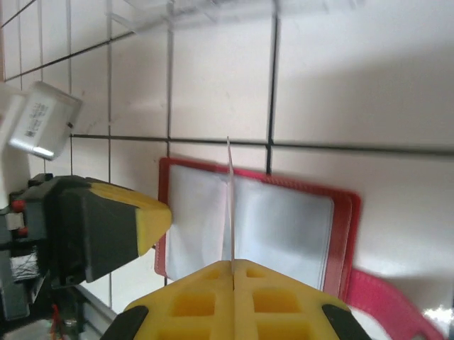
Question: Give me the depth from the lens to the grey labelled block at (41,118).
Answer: 16.0 cm

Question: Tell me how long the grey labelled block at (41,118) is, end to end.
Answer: 4.0 cm

